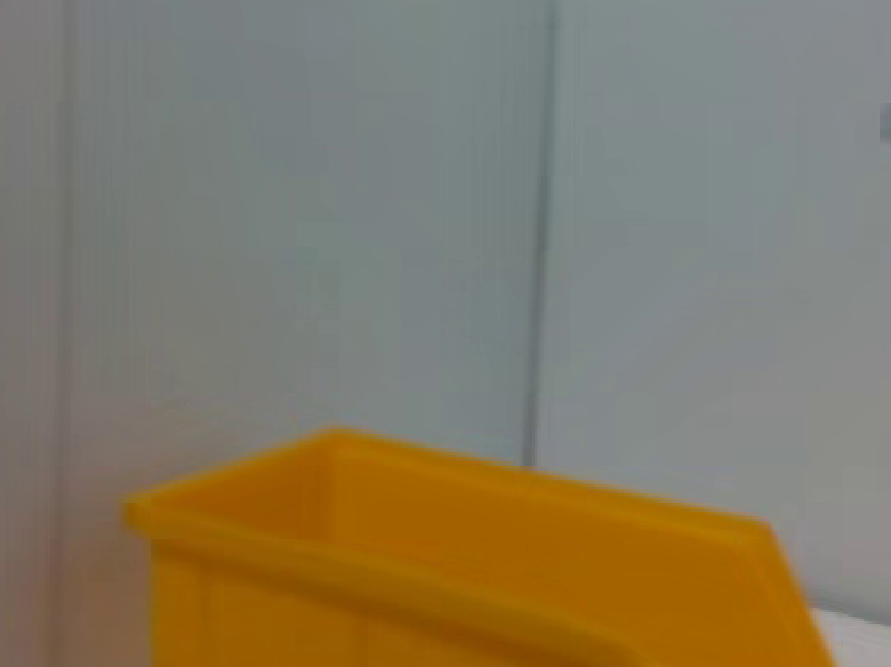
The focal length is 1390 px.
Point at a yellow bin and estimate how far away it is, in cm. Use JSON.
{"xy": [341, 569], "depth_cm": 43.4}
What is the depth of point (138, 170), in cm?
54.9
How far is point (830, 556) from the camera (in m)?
0.76
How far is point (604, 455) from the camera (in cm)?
82.5
